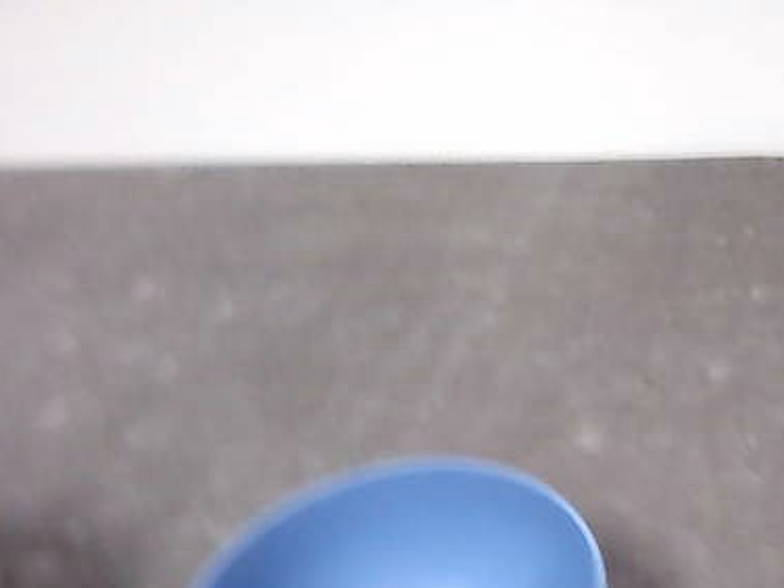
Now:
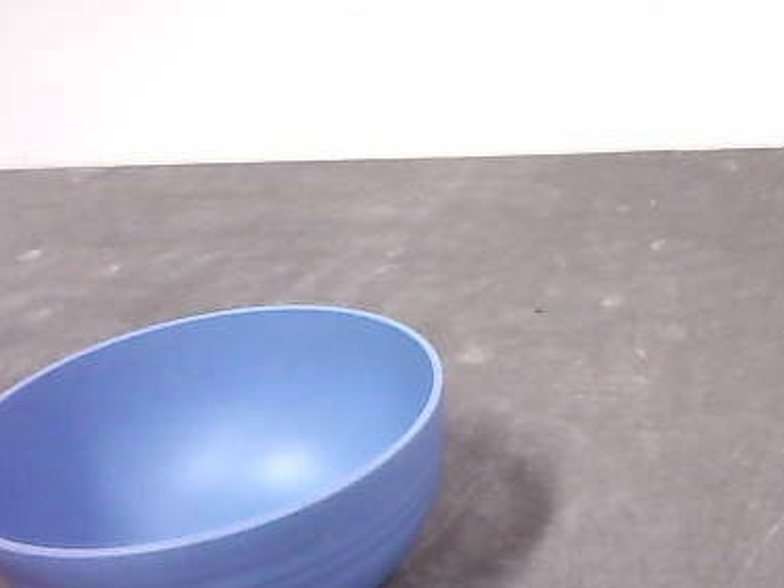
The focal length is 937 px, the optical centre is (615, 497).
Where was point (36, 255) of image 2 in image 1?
[150, 289]
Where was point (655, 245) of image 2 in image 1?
[756, 293]
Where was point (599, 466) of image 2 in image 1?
[722, 587]
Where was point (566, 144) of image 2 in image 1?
[654, 147]
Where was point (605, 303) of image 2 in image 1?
[712, 373]
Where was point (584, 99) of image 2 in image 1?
[675, 103]
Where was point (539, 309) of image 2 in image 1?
[647, 379]
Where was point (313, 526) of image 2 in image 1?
out of view
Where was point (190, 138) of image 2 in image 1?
[278, 137]
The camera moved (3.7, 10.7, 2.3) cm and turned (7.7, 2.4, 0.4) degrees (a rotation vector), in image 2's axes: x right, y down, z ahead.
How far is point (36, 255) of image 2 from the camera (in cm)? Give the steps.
Same point in image 1: (150, 289)
Lens distortion: small
With the camera's turn undone = (150, 289) rotated by (-7.7, -2.4, -0.4) degrees = (109, 418)
Shift in y = 418 − 255 = 163 px
Pixels from centre = 418 − 497 = -79 px
Depth = (focal length × move down − pixels from centre × move ahead) ÷ shift = (937 × 10.7 − (-79) × 2.3) ÷ 163 = (10025.9 − (-181.7)) ÷ 163 = 10207.6 ÷ 163 = 62.6 cm
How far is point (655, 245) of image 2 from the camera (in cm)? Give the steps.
Same point in image 1: (756, 293)
Lens distortion: small
With the camera's turn undone = (756, 293) rotated by (-7.7, -2.4, -0.4) degrees = (713, 422)
Shift in y = 422 − 245 = 177 px
Pixels from centre = 422 − 497 = -75 px
Depth = (focal length × move down − pixels from centre × move ahead) ÷ shift = (937 × 10.7 − (-75) × 2.3) ÷ 177 = (10025.9 − (-172.5)) ÷ 177 = 10198.4 ÷ 177 = 57.6 cm
